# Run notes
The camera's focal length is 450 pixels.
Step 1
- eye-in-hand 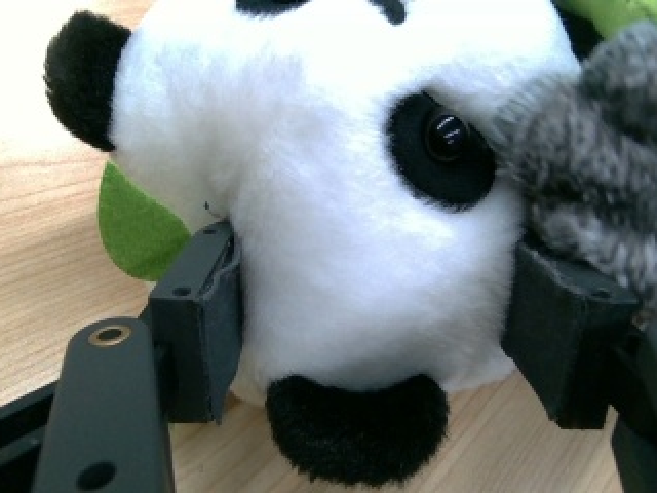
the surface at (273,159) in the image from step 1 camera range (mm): 91
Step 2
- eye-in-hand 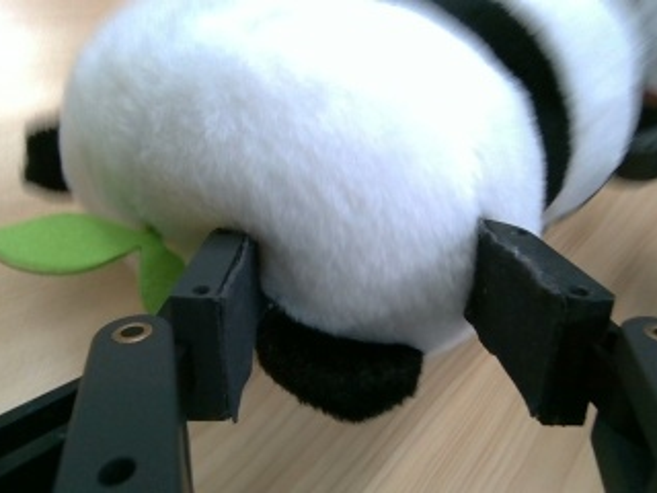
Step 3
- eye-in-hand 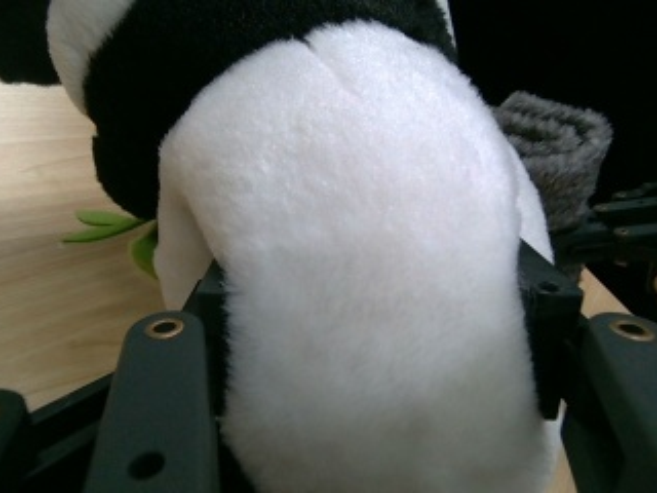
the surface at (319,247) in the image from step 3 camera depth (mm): 73
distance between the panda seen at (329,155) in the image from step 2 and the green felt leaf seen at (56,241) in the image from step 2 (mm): 66
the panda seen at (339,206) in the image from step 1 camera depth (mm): 85
